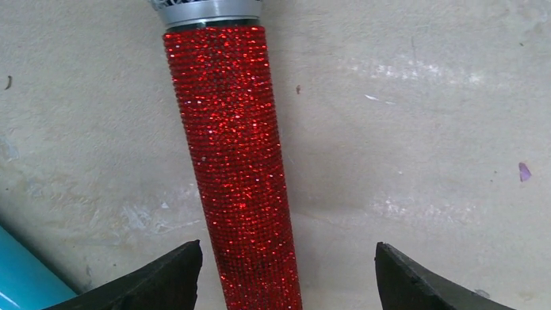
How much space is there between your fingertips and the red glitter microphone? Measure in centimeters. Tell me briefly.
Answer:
Distance from the claw tips to the red glitter microphone is estimated at 9cm.
